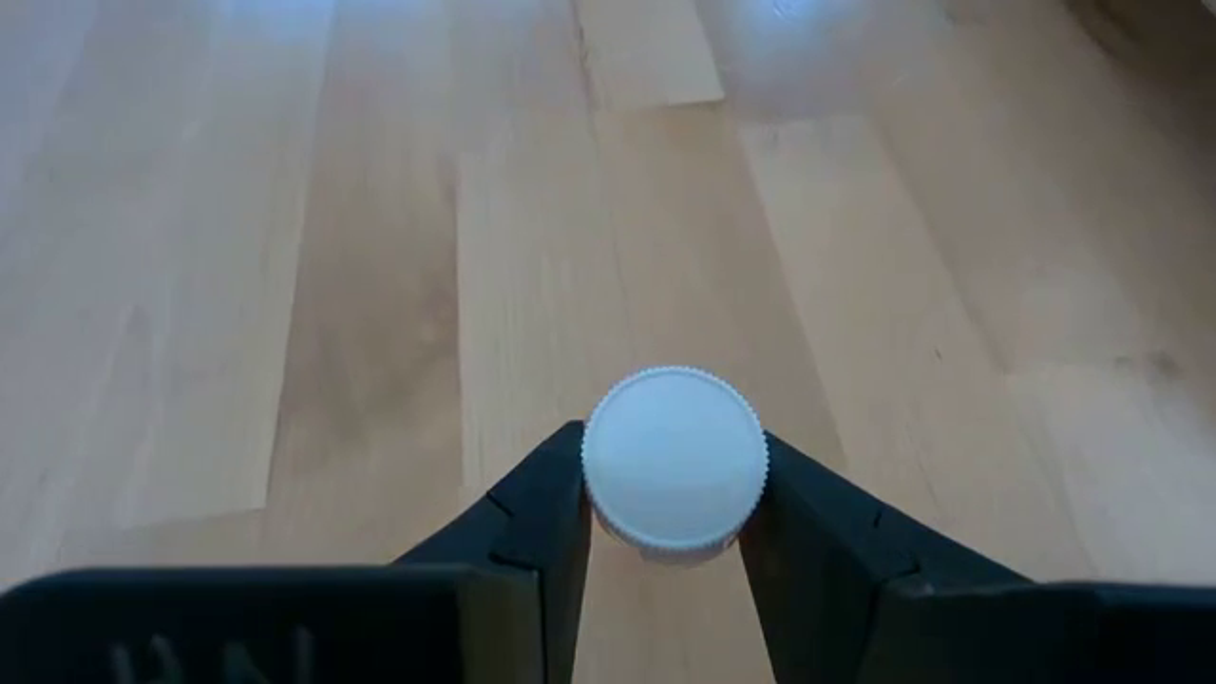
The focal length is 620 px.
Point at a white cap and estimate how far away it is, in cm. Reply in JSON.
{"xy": [673, 437], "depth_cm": 8.7}
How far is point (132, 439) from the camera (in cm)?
15.5
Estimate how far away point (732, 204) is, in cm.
19.0
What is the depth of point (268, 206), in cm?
19.3
